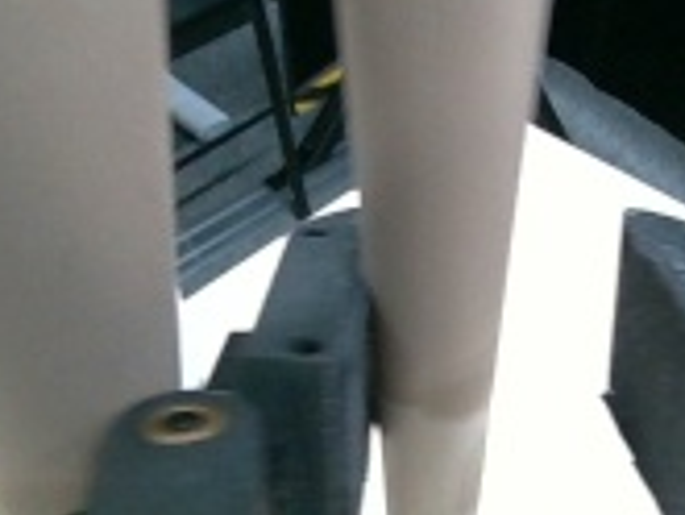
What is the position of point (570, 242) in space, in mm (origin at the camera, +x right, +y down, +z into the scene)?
(142, -9, 546)

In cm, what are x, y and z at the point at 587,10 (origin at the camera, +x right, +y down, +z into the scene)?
(41.1, -41.2, 148.1)

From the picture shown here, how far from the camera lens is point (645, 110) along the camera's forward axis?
1493 mm

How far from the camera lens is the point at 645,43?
4.664 feet

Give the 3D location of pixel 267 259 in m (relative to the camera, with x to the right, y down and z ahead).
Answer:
(-0.043, 0.002, 0.545)

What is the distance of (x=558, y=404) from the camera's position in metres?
0.46

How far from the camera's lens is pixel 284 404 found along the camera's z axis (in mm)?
82

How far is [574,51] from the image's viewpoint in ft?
5.09

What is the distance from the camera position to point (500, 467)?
1.417 feet

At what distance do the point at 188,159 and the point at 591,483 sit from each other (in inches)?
46.73

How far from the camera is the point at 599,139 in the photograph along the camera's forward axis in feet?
5.02

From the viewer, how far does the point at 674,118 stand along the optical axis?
1456 mm

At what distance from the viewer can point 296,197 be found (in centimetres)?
148.2
